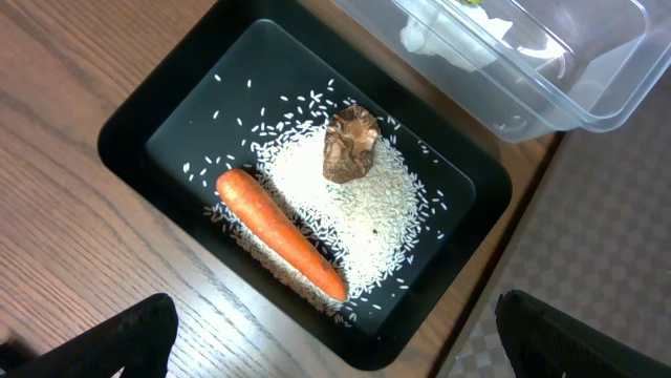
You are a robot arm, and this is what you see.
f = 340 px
### The carrot @ (x=245, y=197), relative to the gripper: left side or right side?
left

### The black tray @ (x=259, y=41), relative to the gripper: left side or right side?
left

### How much does the wrist need to advance for the fingertips to be even with the black tray @ (x=259, y=41)?
0.251 m

### Question for the scene: gripper goes 0.097 m ahead in its facing direction — is the carrot @ (x=245, y=197) still beyond it? (yes/no)
yes

